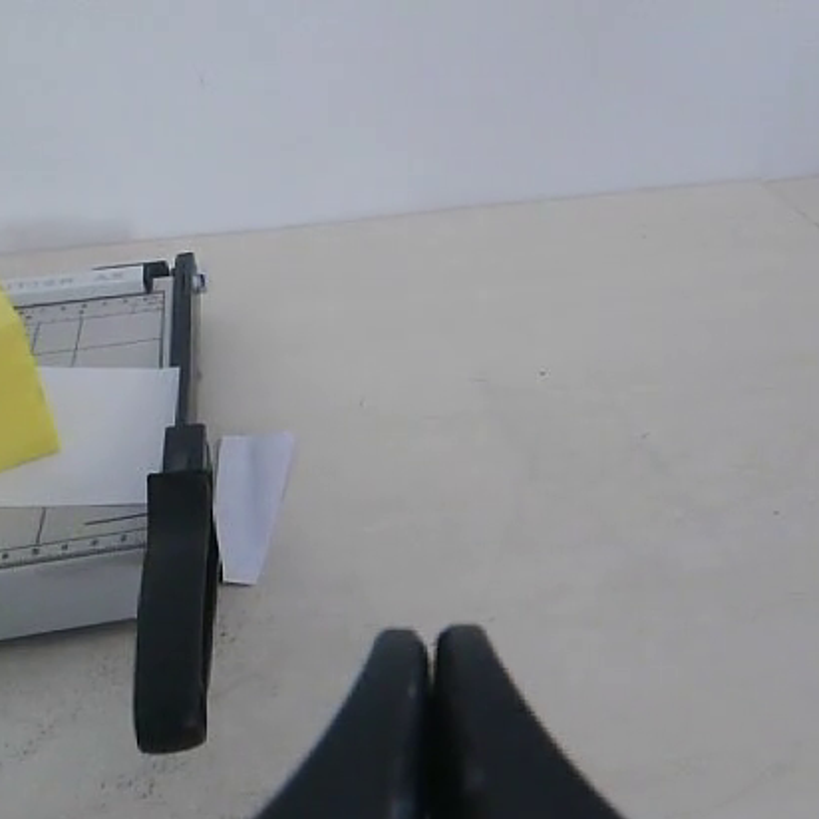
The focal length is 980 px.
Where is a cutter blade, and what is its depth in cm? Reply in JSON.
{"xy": [179, 557], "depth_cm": 29.9}
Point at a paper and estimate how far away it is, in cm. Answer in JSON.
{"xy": [102, 432], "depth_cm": 40.6}
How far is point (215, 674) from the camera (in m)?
0.346
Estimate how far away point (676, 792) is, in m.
0.300
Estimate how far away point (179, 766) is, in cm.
31.6
